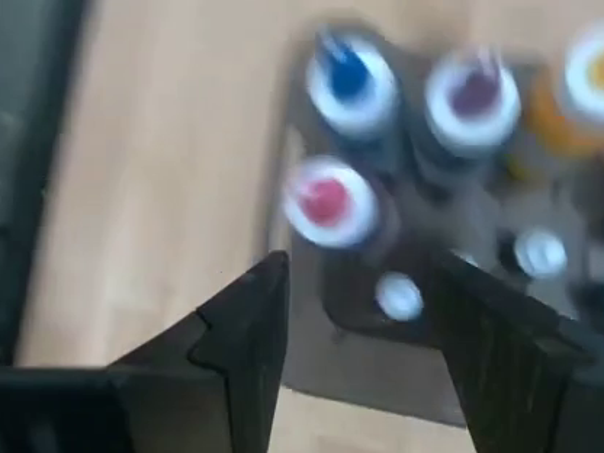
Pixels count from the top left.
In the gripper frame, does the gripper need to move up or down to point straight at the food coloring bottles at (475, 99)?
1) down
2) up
2
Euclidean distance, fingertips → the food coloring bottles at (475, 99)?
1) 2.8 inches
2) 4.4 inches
1
